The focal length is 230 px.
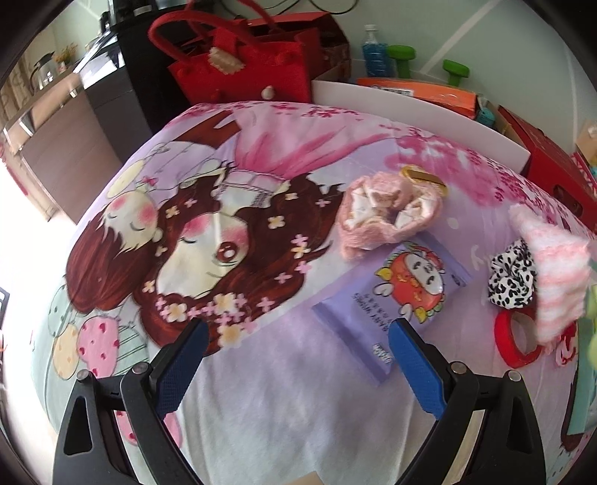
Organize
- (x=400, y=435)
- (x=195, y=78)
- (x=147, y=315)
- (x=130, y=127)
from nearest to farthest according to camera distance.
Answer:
1. (x=400, y=435)
2. (x=147, y=315)
3. (x=195, y=78)
4. (x=130, y=127)

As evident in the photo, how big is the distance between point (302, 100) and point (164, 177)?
10.73 inches

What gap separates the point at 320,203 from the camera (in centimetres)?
19.4

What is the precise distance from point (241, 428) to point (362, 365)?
84 millimetres

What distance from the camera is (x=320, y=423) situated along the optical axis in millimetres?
107

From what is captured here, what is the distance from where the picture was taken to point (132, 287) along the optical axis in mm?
162

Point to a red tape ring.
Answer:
(517,341)

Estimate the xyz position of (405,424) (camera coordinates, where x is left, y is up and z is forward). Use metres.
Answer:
(-0.066, -0.102, 0.101)

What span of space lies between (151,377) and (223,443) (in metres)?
0.084

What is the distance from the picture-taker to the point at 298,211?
190mm

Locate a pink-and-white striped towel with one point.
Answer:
(556, 269)

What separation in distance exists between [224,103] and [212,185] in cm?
31.3

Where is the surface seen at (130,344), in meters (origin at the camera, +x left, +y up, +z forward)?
(0.133, -0.070, 0.137)

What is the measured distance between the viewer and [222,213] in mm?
193

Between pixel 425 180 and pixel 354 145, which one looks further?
pixel 354 145

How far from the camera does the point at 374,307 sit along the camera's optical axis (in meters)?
0.128

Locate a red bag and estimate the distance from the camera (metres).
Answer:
[243,71], 0.305 metres

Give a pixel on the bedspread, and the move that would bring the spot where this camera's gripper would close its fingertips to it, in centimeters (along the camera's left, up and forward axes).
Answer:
[261, 410], offset (2.1, -5.7, -1.7)

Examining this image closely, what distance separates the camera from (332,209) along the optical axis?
189 mm

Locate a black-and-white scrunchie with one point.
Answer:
(511, 276)

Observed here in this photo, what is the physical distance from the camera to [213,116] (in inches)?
11.71

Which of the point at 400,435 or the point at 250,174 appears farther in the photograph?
the point at 250,174

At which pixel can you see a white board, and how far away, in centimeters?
[410, 108], 27.5 centimeters
